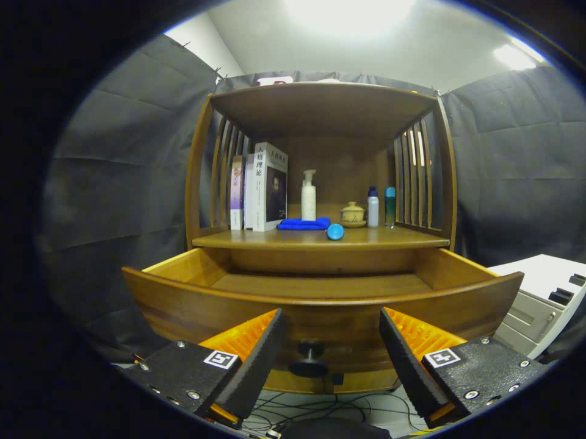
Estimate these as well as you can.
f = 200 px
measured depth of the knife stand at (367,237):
No knife stand in view.
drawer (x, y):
(179,305)
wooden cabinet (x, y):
(198,183)
